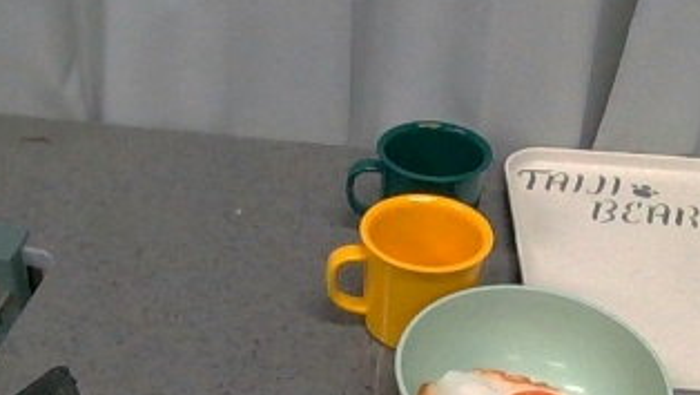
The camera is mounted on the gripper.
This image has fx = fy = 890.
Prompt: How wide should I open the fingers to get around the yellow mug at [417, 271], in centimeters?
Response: ~8.8 centimeters

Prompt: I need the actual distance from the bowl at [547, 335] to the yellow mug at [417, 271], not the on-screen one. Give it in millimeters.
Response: ~78 millimeters

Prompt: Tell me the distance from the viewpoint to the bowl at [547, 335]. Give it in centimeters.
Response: ~47.9 centimeters

